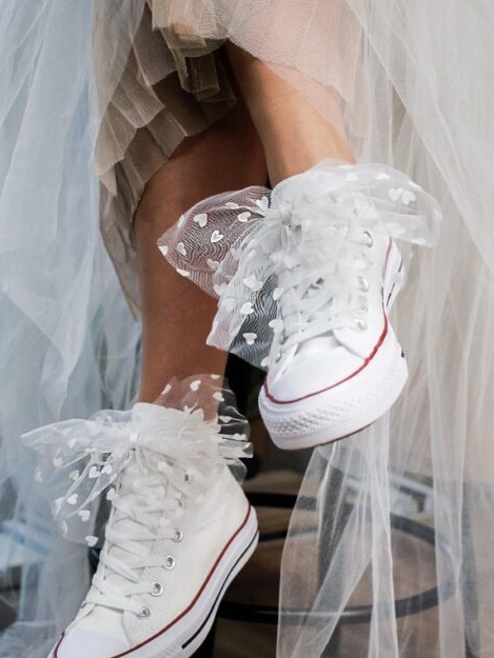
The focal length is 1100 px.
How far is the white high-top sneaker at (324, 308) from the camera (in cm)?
67.1
